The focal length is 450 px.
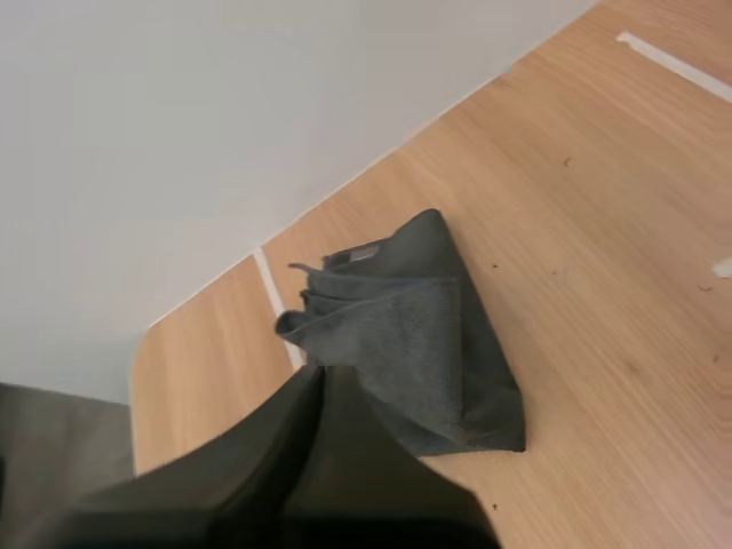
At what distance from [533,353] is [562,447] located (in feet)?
0.219

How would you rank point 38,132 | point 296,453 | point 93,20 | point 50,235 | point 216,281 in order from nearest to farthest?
point 296,453 < point 93,20 < point 38,132 < point 50,235 < point 216,281

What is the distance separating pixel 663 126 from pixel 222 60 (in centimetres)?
36.7

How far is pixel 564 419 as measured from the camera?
0.305m

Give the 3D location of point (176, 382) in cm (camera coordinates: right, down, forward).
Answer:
(-20.2, 11.4, 45.4)

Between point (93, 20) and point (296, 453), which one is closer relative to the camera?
point (296, 453)

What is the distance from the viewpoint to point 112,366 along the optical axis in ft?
1.726

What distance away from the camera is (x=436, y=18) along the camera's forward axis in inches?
16.30

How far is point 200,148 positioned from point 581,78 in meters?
0.362

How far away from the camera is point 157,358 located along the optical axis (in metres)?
0.478

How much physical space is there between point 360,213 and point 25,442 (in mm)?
1710

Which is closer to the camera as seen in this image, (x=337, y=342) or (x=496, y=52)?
(x=337, y=342)

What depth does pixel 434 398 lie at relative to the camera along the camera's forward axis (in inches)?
12.35

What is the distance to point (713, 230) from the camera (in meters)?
0.319

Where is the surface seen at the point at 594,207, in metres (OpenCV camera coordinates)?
(0.180, -0.053, 0.361)

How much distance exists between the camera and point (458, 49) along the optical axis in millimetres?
452

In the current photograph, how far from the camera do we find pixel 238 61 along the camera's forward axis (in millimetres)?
359

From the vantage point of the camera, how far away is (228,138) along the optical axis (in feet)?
1.328

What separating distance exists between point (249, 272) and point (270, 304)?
53 millimetres

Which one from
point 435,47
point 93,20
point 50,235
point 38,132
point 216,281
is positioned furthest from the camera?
point 216,281

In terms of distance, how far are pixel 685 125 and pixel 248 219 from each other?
415 millimetres

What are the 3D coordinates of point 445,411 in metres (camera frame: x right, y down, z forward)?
(0.049, 0.096, 0.306)

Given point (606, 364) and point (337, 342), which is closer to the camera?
point (606, 364)
